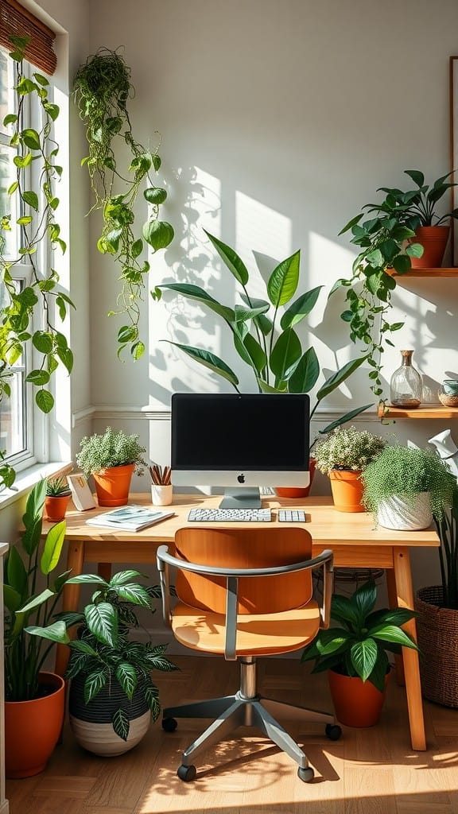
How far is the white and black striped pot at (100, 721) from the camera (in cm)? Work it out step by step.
Opposite edges: (69, 716), (151, 716)
Actual span: about 26.5 cm
Span in pixels = 151 - 69 = 82 px
Focal length: about 850 px
Depth = focal length * actual span / span in pixels = 850 * 26.5 / 82 = 274.7 cm
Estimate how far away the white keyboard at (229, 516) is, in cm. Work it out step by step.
Opposite edges: (188, 515), (272, 516)
Actual span: about 30.3 cm
Span in pixels = sqrt((272 - 188)^2 + (516 - 515)^2) = 84 px
Depth = focal length * actual span / span in pixels = 850 * 30.3 / 84 = 306.6 cm
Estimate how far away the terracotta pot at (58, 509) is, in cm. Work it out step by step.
Opposite edges: (56, 496), (56, 523)
Actual span: about 9.5 cm
Span in pixels = 523 - 496 = 27 px
Depth = focal length * actual span / span in pixels = 850 * 9.5 / 27 = 299.1 cm
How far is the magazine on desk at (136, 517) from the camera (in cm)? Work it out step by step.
Opposite edges: (86, 524), (175, 512)
Actual span: about 32.3 cm
Span in pixels = sqrt((175 - 86)^2 + (524 - 512)^2) = 90 px
Depth = focal length * actual span / span in pixels = 850 * 32.3 / 90 = 305.1 cm
